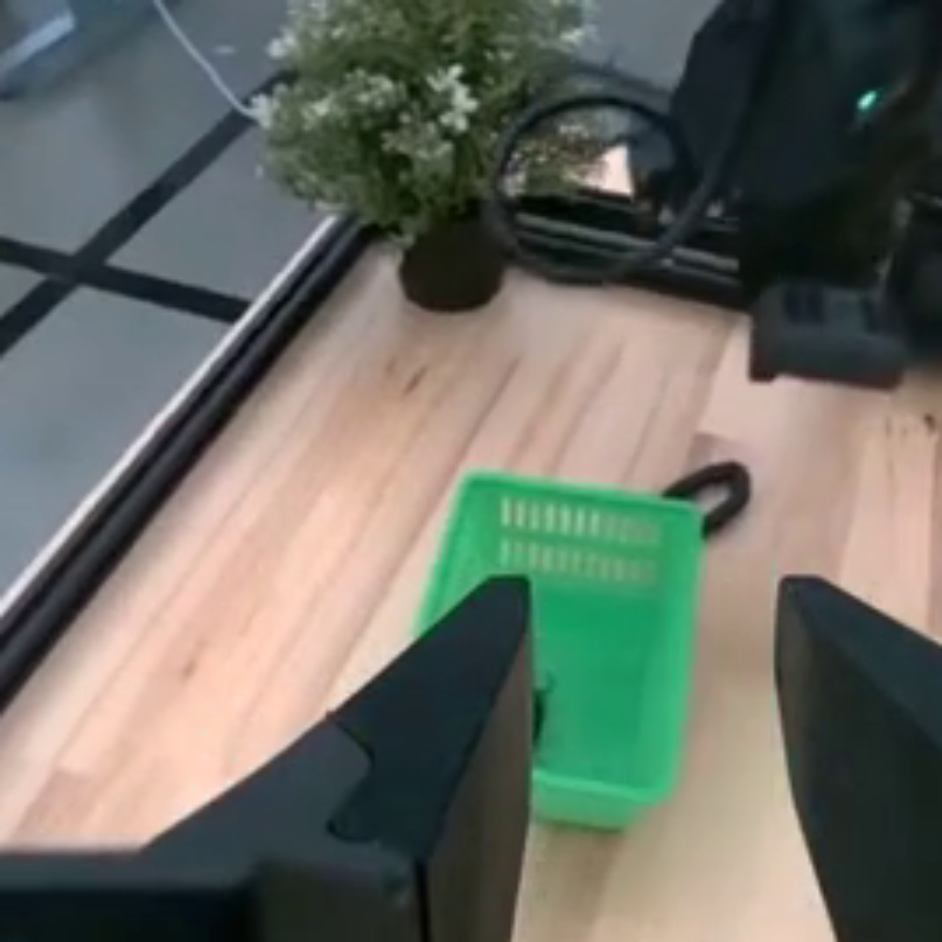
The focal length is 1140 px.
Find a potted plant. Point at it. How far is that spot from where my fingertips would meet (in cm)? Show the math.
Where the fingertips would meet: pixel (660, 635), depth ≈ 11.0 cm
Potted plant: pixel (425, 43), depth ≈ 57.3 cm
Forward = object depth − fingertip depth = 57.3 − 11.0 = 46.3 cm
Right of the fingertips ≈ -7.6 cm
Down from the fingertips ≈ -21.8 cm
Distance = √(forward² + right² + down²) = √(46.3² + (-7.6)² + (-21.8)²) = 51.7 cm
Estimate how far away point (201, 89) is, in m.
2.633
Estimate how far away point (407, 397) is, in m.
0.660
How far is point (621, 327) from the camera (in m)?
0.714
